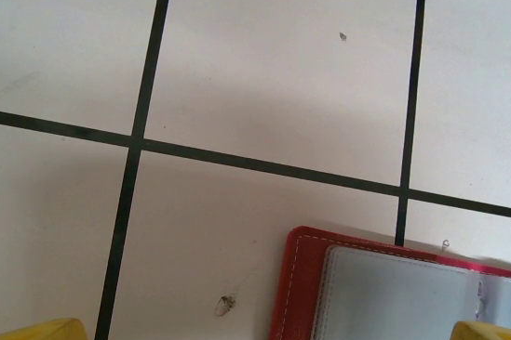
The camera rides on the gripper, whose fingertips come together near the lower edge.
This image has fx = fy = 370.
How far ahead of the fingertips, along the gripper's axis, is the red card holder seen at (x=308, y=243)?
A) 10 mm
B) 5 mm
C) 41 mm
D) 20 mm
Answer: C
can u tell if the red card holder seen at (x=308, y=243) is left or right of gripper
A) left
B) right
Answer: B
